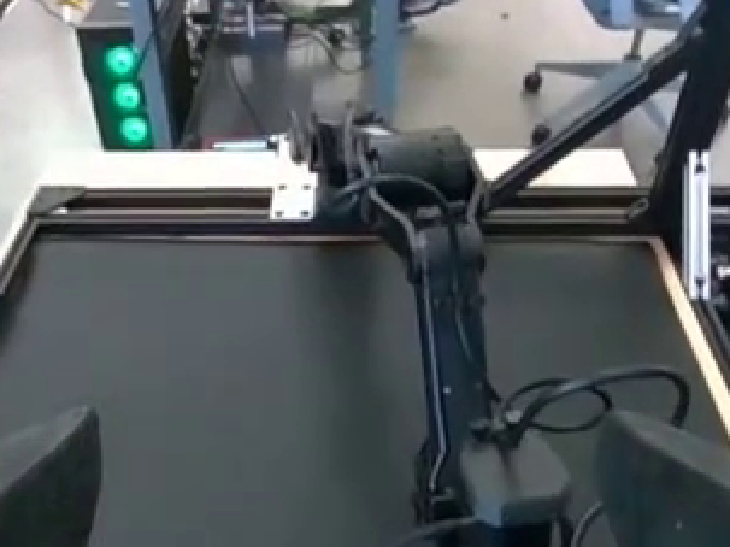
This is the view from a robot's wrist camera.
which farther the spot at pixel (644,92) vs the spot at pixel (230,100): the spot at pixel (230,100)
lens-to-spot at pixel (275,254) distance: 88.2 cm
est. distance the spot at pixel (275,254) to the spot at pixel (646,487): 79.9 cm
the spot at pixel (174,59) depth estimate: 229.3 cm
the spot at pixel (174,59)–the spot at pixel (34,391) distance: 175.8 cm
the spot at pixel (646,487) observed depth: 9.6 cm
